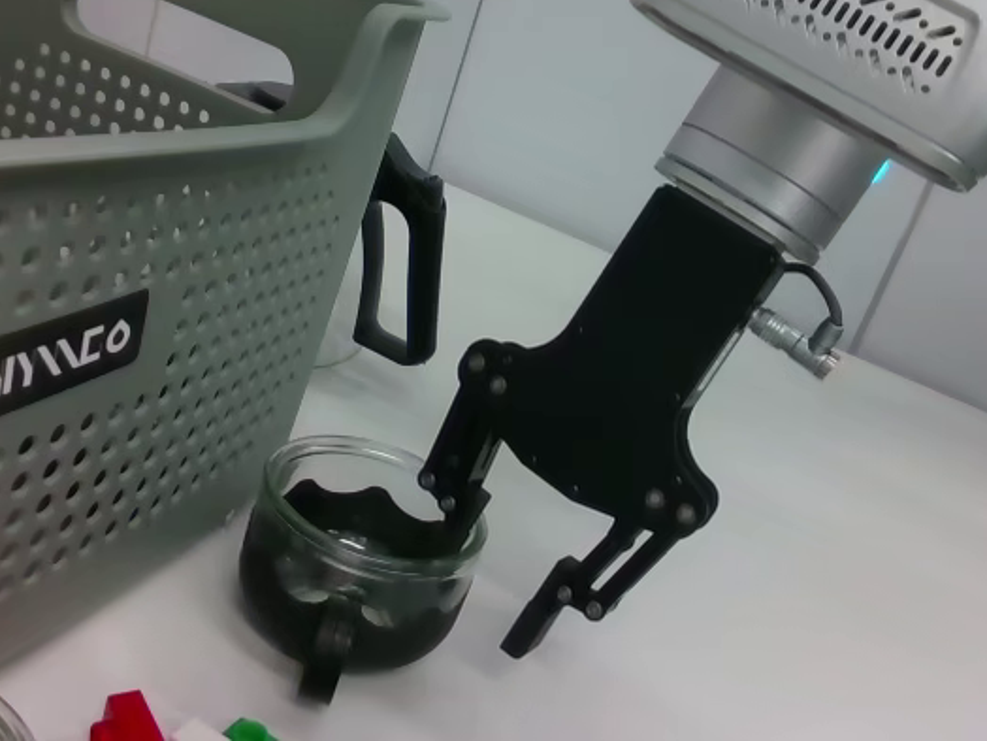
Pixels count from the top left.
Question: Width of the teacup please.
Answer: Around 0.072 m

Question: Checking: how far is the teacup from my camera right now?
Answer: Around 0.348 m

